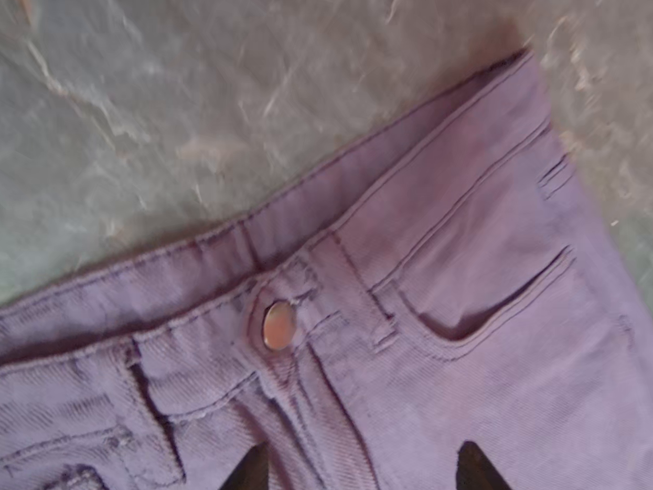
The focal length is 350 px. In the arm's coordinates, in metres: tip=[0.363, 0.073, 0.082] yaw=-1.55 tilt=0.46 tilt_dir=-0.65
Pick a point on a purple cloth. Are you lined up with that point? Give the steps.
Purple cloth: at (61, 428)
Going straight down, the gripper lands at: (315, 368)
Error right in the image ≈ -0.096 m
Error up in the image ≈ -0.012 m
Image right, in the arm's axes = (cos(yaw), sin(yaw)) = (cos(-1.55), sin(-1.55)) = (0.021, -1.000)
Image up, in the arm's axes = (-sin(yaw), cos(yaw)) = (1.000, 0.021)
Move = error right × image right + error up × image up = -0.096 × (0.021, -1.000) + (-0.012) × (1.000, 0.021) = (-0.014, 0.096) m
Target = tip + move = (0.363, 0.073) + (-0.014, 0.096) = (0.349, 0.169) m
Length of the move = √((-0.014)² + 0.096²) = 0.097 m
Lined up (within 0.02 m)? 0.097 ≥ 0.02, so no
